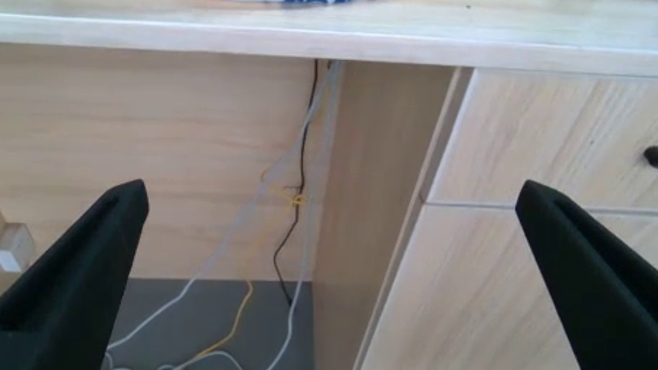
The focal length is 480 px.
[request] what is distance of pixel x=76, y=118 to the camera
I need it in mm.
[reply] 919 millimeters
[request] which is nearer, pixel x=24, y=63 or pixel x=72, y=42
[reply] Pixel x=72, y=42
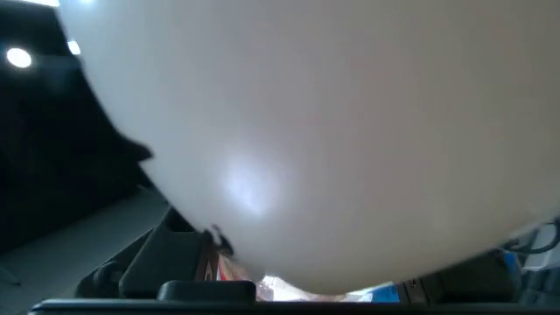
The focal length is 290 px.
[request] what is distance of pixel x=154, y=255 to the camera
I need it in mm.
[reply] 73 millimeters
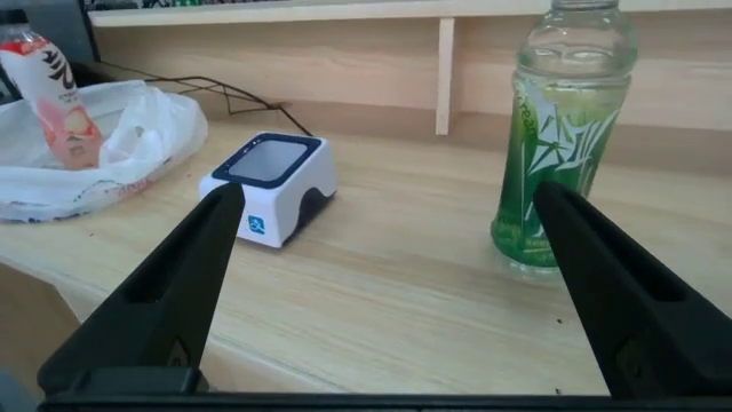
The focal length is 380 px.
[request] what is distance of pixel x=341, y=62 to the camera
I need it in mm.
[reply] 662 millimeters
